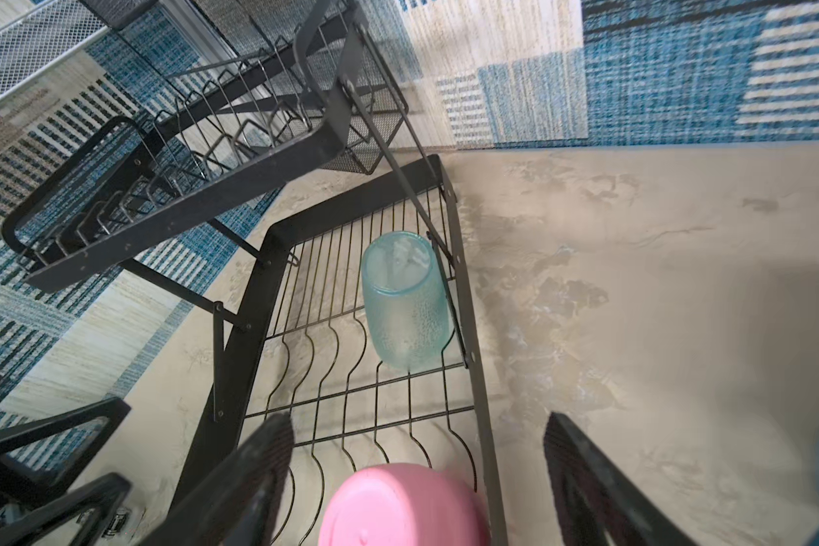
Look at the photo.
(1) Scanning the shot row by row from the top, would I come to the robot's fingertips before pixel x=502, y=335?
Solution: No.
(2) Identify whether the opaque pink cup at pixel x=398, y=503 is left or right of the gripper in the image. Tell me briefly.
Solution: That's left.
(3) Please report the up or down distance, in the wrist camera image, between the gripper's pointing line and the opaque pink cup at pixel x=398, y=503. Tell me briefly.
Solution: Shift 10.0 centimetres down to line up.
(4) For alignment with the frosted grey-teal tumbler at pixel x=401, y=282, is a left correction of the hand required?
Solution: Yes.
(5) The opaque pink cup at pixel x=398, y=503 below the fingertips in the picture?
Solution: Yes.
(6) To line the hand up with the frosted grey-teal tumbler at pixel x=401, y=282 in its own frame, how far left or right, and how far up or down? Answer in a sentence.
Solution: It's 1.5 centimetres left and 5.5 centimetres down in the gripper's frame.
